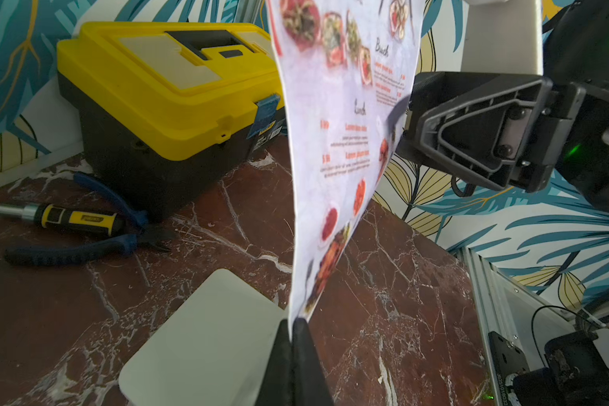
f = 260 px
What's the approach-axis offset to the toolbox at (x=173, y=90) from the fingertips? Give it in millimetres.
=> Estimated 210 millimetres.
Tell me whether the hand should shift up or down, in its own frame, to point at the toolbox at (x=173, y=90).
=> In gripper coordinates, pointing straight at the toolbox at (x=173, y=90) requires the gripper to move up.
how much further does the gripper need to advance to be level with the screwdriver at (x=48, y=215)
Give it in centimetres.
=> 17.6 centimetres.
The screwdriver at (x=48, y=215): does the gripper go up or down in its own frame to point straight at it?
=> In the gripper frame, the vertical direction toward the screwdriver at (x=48, y=215) is down.
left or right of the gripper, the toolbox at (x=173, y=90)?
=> Left for the toolbox at (x=173, y=90).
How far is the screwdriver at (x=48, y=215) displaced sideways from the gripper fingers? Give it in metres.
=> 0.265 metres left to line up with the screwdriver at (x=48, y=215).
